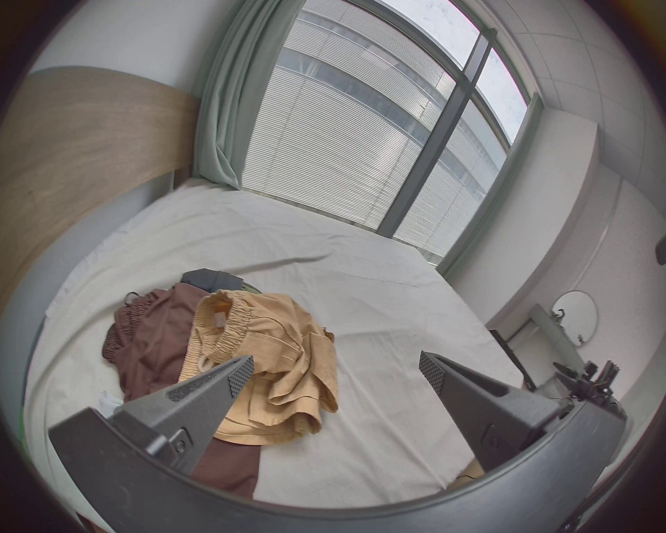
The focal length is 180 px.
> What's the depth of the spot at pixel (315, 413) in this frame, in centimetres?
22.4
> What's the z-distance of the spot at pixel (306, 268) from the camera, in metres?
0.647
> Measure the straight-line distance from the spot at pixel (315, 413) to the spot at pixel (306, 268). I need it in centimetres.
48.1
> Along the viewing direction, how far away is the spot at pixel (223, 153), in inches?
32.0
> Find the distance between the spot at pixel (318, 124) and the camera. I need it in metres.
0.965
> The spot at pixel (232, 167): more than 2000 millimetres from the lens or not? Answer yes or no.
no
